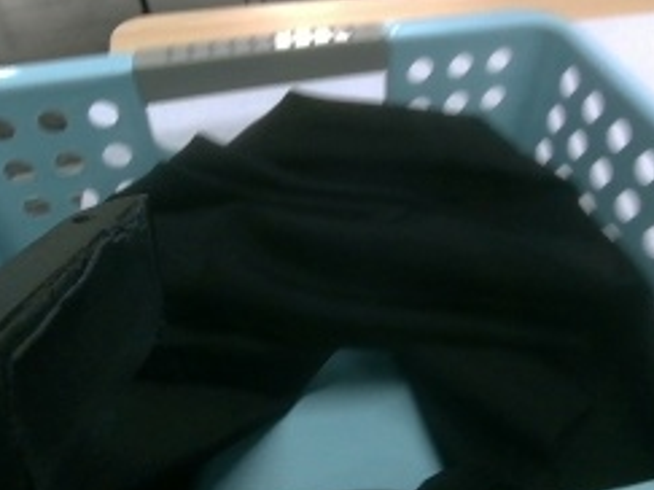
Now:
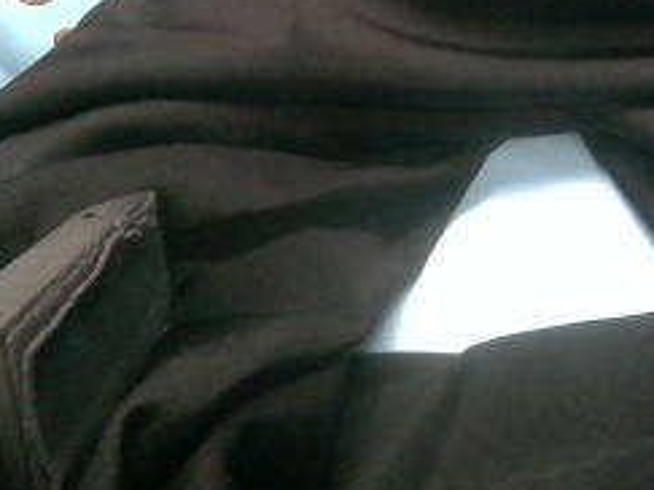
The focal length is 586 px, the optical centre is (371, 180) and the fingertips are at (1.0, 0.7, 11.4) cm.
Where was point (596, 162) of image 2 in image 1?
[401, 371]
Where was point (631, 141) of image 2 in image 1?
[419, 364]
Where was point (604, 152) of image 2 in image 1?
[406, 365]
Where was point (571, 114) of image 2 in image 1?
[383, 338]
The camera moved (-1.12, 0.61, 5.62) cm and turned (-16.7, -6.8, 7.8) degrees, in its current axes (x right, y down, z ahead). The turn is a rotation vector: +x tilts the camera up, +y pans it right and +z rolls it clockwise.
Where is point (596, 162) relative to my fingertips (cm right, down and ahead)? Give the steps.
Same point in image 1: (401, 371)
Lens distortion: small
Corrected for the turn = (401, 371) rotated by (16.7, 6.8, -7.8) degrees = (482, 185)
Parallax in x = 482 - 596 = -114 px
Pixels from centre = 482 - 371 = 111 px
Depth = (focal length × move right - pixels from centre × move ahead) / parallax = (586 × (-1.12) - 111 × 5.62) / (-114) = (-656.32 - 623.82) / (-114) = -1280.14 / (-114) = 11.2 cm
Right of the camera = (x - centre x) × depth / focal length = (596 - 371) × 11.2 / 586 = 4.3 cm
Down from the camera = (y - centre y) × depth / focal length = (162 - 180) × 11.2 / 586 = -0.3 cm
From the fingertips = (right, down, depth) - fingertips = (4.3, -0.3, 11.2) - (1.0, 0.7, 11.4) = (3.3, -1.0, -0.2) cm
Is that point where the fingertips would close? maybe
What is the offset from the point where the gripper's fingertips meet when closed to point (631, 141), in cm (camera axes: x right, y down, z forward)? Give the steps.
Same point in image 1: (419, 364)
Lens distortion: small
Corrected for the turn = (419, 364) rotated by (16.7, 6.8, -7.8) degrees = (499, 177)
Parallax in x = 499 - 631 = -132 px
Pixels from centre = 499 - 371 = 128 px
Depth = (focal length × move right - pixels from centre × move ahead) / parallax = (586 × (-1.12) - 128 × 5.62) / (-132) = (-656.32 - 719.36) / (-132) = -1375.68 / (-132) = 10.4 cm
Right of the camera = (x - centre x) × depth / focal length = (631 - 371) × 10.4 / 586 = 4.6 cm
Down from the camera = (y - centre y) × depth / focal length = (141 - 180) × 10.4 / 586 = -0.7 cm
From the fingertips = (right, down, depth) - fingertips = (4.6, -0.7, 10.4) - (1.0, 0.7, 11.4) = (3.6, -1.4, -1.0) cm
Is that point where the fingertips would close? maybe
